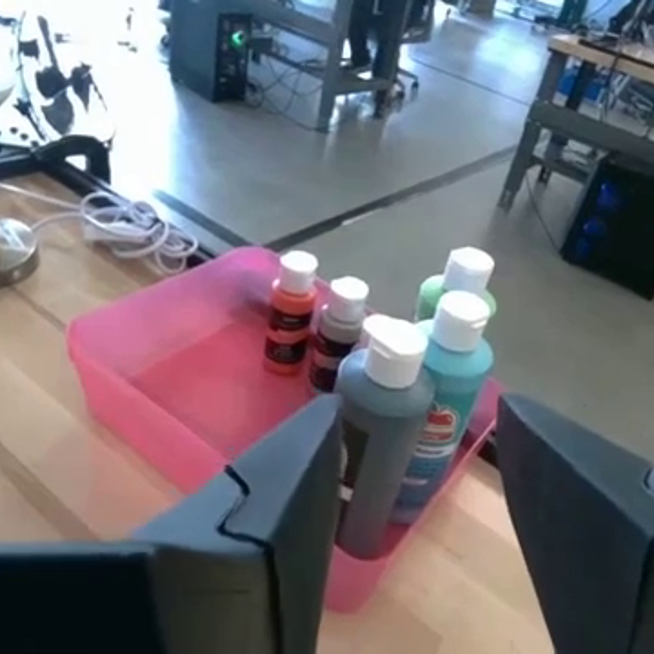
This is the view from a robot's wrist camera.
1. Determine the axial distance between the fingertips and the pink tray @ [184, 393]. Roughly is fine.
30 centimeters
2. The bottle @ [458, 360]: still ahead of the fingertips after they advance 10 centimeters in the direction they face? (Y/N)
Y
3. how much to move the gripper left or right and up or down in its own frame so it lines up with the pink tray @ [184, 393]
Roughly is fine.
15 centimeters left, then 15 centimeters down
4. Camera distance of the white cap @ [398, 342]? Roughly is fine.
28 centimeters
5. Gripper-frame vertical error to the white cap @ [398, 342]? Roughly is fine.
5 centimeters down
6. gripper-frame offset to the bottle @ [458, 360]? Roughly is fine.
3 centimeters right, then 7 centimeters down, then 19 centimeters forward
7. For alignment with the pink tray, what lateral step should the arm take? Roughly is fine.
15 centimeters left
